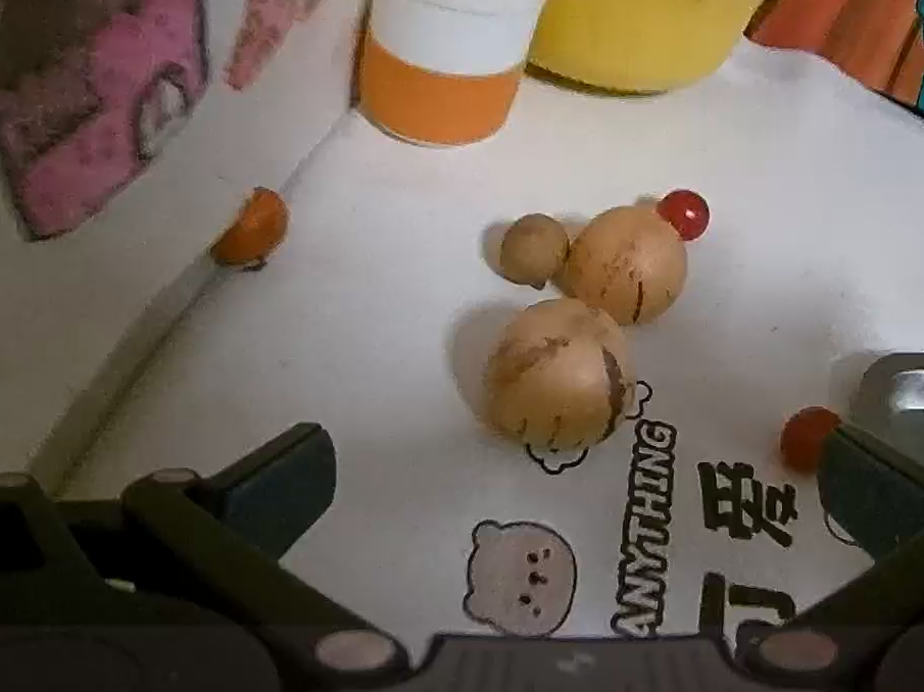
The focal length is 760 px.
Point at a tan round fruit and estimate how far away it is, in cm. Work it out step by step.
Position in the image: (561, 366)
Opposite edges: (529, 443), (593, 309)
Span in the image = √((593 − 529)² + (443 − 309)²) = 148 px
Physical span ≈ 4.5 cm
Depth = focal length × physical span / span in the image = 760 × 4.5 / 148 = 23.1 cm
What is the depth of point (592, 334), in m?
0.225
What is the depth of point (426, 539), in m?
0.203
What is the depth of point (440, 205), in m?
0.320
